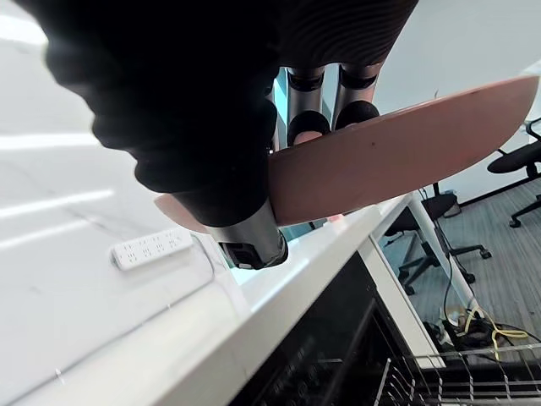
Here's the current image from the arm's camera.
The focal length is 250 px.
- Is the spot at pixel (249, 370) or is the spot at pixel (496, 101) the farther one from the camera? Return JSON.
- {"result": "spot at pixel (249, 370)"}
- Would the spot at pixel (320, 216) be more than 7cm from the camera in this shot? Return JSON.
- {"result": true}
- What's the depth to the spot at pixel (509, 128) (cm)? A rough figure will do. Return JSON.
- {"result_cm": 7}
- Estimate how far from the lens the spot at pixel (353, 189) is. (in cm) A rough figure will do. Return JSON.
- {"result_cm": 8}
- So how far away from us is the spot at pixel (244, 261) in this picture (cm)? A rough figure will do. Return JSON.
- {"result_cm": 8}
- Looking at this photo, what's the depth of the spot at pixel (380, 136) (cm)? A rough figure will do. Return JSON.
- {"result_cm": 7}
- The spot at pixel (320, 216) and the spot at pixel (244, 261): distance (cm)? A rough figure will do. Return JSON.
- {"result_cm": 3}
